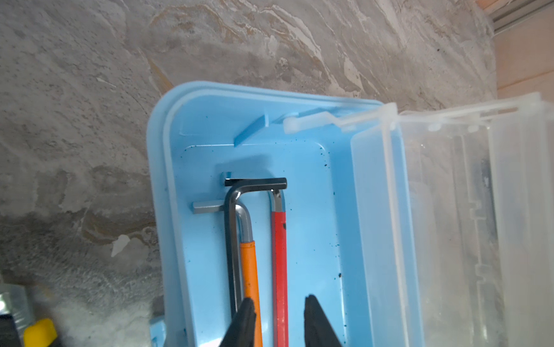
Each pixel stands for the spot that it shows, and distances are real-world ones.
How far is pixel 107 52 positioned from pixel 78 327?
0.153m

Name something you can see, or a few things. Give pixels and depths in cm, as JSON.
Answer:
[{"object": "orange-sleeved key", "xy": [251, 270], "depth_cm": 15.8}, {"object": "red-sleeved key", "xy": [280, 254], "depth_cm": 16.9}, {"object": "black key", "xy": [231, 254], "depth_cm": 15.2}]

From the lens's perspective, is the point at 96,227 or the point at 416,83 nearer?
the point at 96,227

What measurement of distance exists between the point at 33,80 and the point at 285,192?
0.543 feet

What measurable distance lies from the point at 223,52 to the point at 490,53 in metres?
0.555

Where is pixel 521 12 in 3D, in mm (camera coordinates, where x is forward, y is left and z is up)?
(457, -505, 308)

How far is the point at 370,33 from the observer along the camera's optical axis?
0.262 meters

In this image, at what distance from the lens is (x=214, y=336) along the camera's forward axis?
14.6cm

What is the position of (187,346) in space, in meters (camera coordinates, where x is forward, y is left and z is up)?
(0.079, 0.034, -0.062)

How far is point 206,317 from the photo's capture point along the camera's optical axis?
0.145 m

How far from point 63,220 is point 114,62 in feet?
0.305

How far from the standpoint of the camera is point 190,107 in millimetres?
93

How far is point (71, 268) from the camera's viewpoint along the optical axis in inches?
4.69

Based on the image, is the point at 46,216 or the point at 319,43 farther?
the point at 319,43

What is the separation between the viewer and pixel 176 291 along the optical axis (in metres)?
0.080

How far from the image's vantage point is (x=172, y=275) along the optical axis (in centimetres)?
8.0

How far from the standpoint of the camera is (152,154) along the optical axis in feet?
0.266

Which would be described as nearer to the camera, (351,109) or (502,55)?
(351,109)
